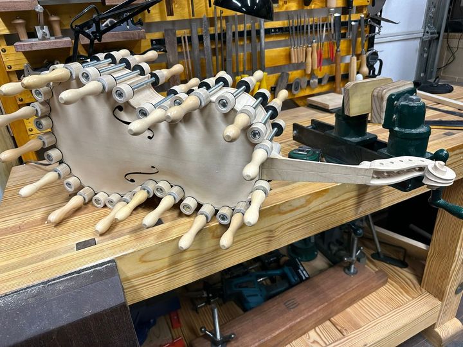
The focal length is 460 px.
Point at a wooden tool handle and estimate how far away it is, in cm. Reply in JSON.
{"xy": [45, 78], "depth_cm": 87.8}
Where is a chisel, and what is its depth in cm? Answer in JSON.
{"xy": [337, 53], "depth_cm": 187.4}
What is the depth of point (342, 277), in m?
1.494
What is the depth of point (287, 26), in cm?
178.4
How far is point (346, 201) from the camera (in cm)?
111.7
